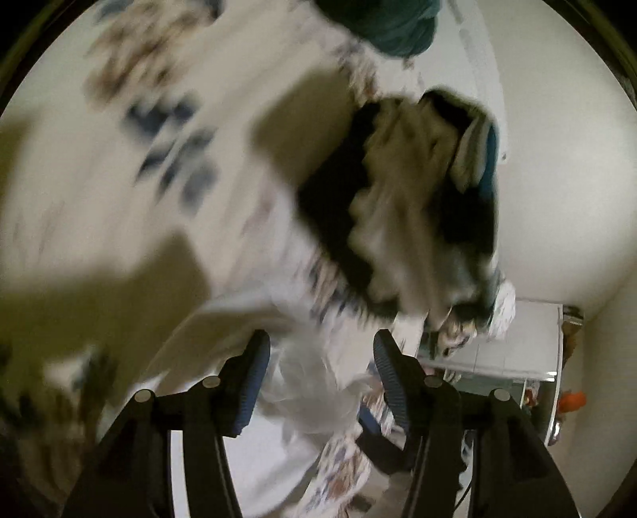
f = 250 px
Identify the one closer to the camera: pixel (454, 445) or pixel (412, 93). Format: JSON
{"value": "pixel (454, 445)"}

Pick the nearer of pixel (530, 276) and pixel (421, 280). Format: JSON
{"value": "pixel (421, 280)"}

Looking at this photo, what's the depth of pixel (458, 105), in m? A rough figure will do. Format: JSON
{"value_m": 0.18}

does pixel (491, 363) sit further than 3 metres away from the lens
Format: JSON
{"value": false}

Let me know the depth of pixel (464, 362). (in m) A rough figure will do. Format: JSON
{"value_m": 2.21}

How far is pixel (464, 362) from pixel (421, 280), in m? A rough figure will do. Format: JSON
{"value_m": 2.62}

